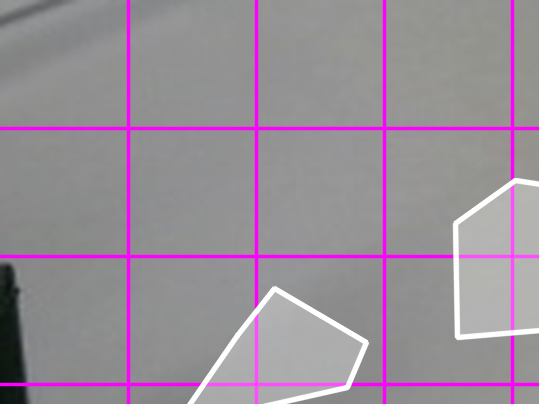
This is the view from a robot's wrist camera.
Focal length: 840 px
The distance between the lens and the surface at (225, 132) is 20 centimeters.
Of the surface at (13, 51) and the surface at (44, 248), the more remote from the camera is the surface at (13, 51).
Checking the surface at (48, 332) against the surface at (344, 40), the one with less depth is the surface at (48, 332).
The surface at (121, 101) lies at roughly 20 centimeters from the camera.
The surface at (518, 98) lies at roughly 22 centimeters from the camera.
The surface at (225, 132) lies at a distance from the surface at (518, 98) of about 8 centimeters.
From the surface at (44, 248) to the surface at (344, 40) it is 10 centimeters.
